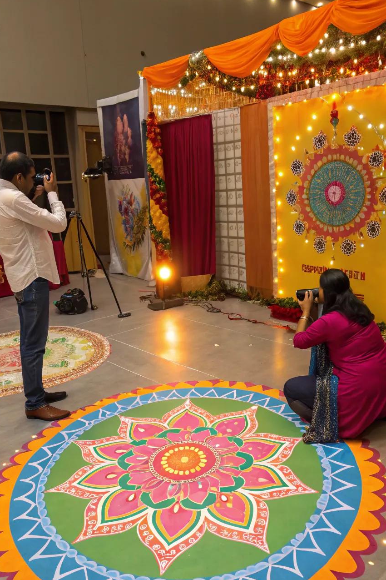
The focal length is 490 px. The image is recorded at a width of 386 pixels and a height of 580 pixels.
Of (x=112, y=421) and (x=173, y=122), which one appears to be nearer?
(x=112, y=421)

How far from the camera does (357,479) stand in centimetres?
239

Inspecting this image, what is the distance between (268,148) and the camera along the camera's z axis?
17.2 ft

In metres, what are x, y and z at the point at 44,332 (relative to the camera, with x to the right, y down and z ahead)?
(-0.96, 0.28, 3.16)

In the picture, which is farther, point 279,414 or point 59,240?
point 59,240

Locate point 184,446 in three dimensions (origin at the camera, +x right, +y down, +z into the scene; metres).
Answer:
(-0.05, 0.91, 2.80)

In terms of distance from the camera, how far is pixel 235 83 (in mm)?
5523

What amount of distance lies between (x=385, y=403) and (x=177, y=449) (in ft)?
3.95

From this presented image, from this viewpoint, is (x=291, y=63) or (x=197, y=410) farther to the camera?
(x=291, y=63)

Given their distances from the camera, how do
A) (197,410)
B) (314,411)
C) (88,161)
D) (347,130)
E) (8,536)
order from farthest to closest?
(88,161)
(347,130)
(197,410)
(314,411)
(8,536)

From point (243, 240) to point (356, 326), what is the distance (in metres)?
3.42

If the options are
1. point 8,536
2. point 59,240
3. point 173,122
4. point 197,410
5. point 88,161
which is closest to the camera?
point 8,536

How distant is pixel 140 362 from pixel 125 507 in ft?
6.10

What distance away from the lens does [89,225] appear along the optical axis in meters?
8.86

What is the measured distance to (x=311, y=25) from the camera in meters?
4.14

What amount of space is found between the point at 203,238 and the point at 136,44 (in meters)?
4.81

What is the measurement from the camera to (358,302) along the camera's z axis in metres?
2.62

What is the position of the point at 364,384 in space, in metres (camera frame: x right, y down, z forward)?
(0.92, 0.51, 2.60)

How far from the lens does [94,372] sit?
3984mm

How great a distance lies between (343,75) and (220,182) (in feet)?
6.46

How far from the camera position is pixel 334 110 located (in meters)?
4.55

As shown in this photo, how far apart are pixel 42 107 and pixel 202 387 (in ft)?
21.3

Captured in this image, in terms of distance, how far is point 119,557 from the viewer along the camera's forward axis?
1990 mm
